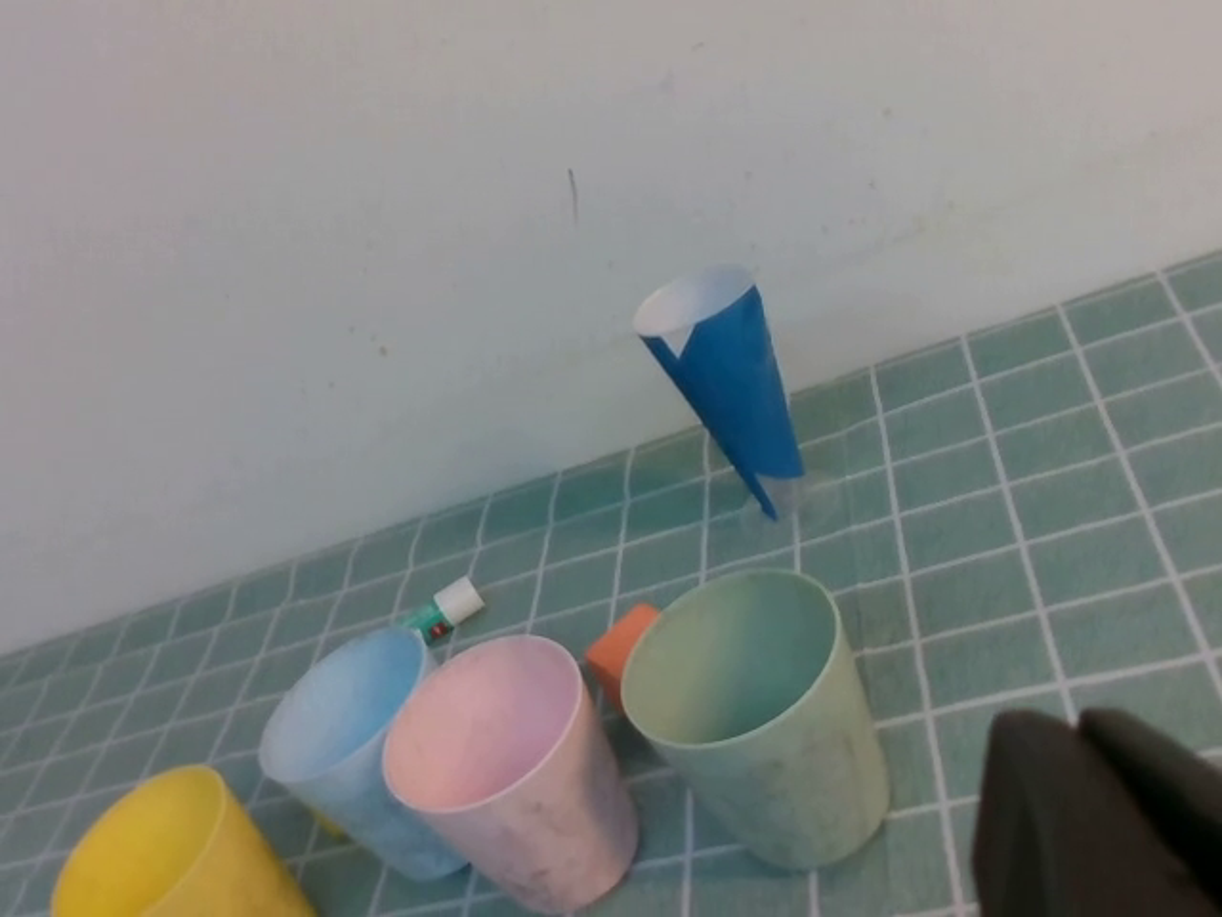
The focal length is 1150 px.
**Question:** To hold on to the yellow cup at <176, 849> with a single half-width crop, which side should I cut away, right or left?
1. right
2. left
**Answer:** 1

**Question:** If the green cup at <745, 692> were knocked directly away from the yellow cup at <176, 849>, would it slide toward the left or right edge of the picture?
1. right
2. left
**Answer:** 1

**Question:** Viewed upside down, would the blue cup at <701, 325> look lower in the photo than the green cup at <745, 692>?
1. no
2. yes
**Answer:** 2

